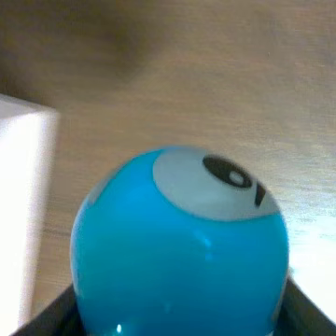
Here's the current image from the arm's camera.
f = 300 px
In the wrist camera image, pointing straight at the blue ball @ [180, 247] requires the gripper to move up.
